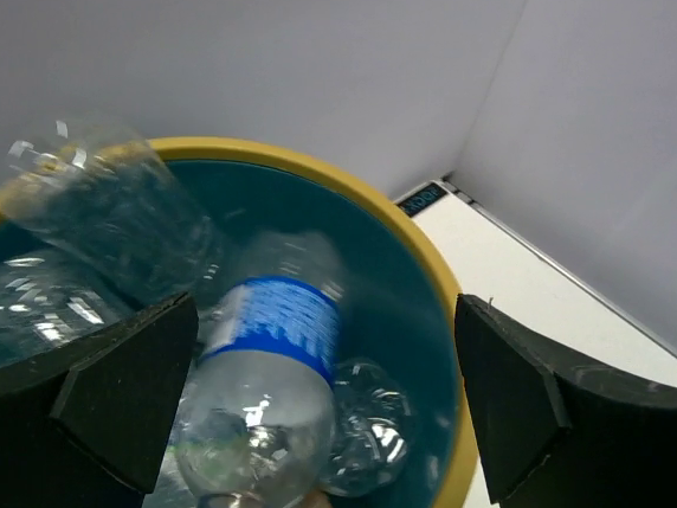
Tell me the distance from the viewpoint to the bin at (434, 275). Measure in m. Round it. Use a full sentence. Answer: The bin at (434, 275) appears at a camera distance of 0.23 metres.
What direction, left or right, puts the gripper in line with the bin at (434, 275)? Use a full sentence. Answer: For alignment with the bin at (434, 275), the direction of travel is right.
